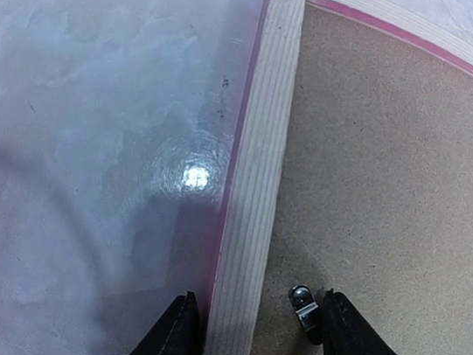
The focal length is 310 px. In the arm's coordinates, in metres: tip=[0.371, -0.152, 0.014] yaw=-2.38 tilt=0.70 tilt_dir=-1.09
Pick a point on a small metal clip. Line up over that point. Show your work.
Small metal clip: at (303, 306)
Where the gripper would land: (258, 309)
Offset right in the picture ≈ 0.017 m
Offset up in the picture ≈ -0.001 m
Picture right, in the arm's axes = (cos(yaw), sin(yaw)) = (cos(-2.38), sin(-2.38)) = (-0.724, -0.690)
Picture up, in the arm's axes = (-sin(yaw), cos(yaw)) = (0.690, -0.724)
Move = offset right × picture right + offset up × picture up = 0.017 × (-0.724, -0.690) + (-0.001) × (0.690, -0.724) = (-0.013, -0.011) m
Target = tip + move = (0.371, -0.152) + (-0.013, -0.011) = (0.358, -0.163) m
Distance to move = √((-0.013)² + (-0.011)²) = 0.017 m
Lined up before moving (within 0.02 m)? 0.017 < 0.02, so yes
